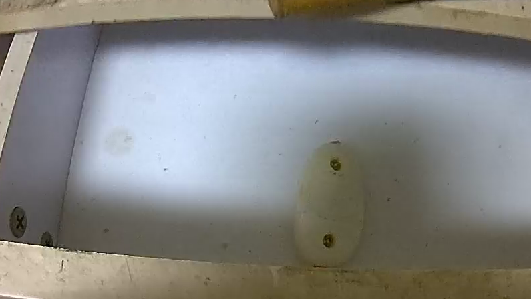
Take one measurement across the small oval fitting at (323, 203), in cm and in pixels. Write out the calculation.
Real span: about 3.2 cm
Edges: (295, 202), (365, 206)
Apparent span = sqrt((365 - 295)^2 + (206 - 202)^2) = 70 px
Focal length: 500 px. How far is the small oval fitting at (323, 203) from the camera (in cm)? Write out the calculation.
Distance = focal length * real span / apparent span = 500 * 3.2 / 70 = 22.9 cm
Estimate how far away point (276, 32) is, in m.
0.278
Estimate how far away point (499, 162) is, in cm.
24.7
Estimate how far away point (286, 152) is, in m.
0.251
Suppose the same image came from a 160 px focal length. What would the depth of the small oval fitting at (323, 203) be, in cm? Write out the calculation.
Distance = focal length * real span / apparent span = 160 * 3.2 / 70 = 7.3 cm
